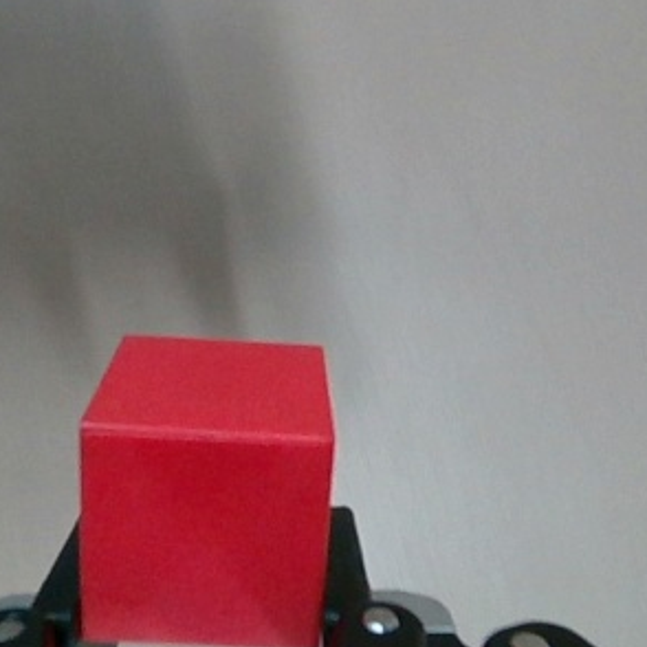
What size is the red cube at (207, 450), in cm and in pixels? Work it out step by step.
Physical size ~ 4.8 cm
Endpoints: (200, 643), (211, 341)
Apparent size = sqrt((211 - 200)**2 + (643 - 341)**2) = 302 px
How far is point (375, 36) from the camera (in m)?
0.228
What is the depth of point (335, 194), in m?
0.230
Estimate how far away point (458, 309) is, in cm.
23.5
